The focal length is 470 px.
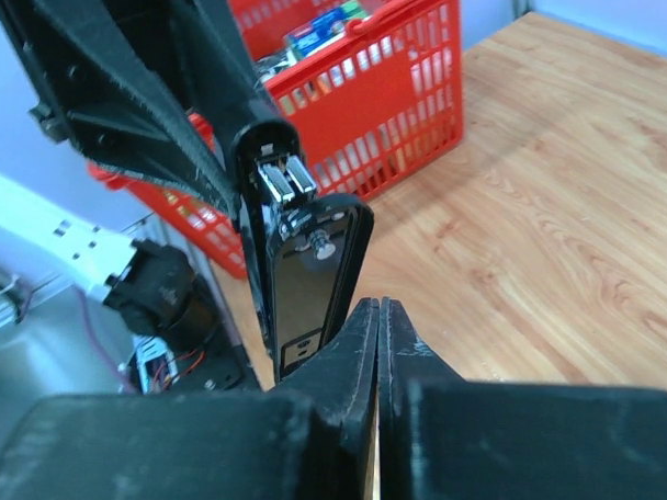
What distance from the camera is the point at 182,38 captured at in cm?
20.5

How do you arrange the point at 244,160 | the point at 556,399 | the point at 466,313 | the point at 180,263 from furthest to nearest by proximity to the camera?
1. the point at 180,263
2. the point at 466,313
3. the point at 244,160
4. the point at 556,399

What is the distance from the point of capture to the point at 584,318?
1.451 feet

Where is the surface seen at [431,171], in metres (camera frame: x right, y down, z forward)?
(0.140, -0.111, 0.655)

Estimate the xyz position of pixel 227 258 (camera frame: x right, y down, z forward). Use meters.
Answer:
(-0.130, 0.010, 0.602)

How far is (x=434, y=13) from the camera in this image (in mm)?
503

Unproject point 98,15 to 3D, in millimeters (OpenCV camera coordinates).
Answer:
(-79, -79, 167)

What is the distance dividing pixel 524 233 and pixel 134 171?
1.473ft

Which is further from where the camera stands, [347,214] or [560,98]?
[560,98]

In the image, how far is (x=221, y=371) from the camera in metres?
0.56

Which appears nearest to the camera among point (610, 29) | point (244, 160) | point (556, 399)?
point (556, 399)

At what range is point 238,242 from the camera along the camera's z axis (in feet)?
1.95

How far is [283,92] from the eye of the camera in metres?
0.48

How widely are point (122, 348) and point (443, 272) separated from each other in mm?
435

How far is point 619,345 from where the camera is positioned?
0.41 m

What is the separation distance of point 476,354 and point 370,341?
39.4cm

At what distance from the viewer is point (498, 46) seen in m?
0.79

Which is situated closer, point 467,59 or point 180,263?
point 180,263

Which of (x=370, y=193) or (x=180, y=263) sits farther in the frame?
(x=370, y=193)

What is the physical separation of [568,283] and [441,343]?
0.486ft

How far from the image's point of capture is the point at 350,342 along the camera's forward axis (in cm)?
10.2

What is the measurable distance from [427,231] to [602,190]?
21.4 cm

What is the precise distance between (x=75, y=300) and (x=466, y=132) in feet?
2.12
